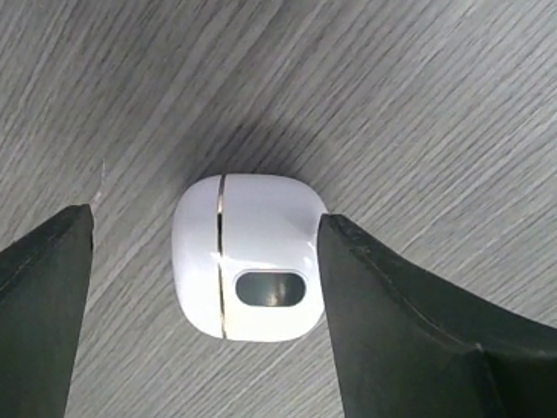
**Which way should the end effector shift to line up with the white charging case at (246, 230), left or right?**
Should be right.

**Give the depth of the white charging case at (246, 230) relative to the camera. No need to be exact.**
I'd estimate 15 cm.

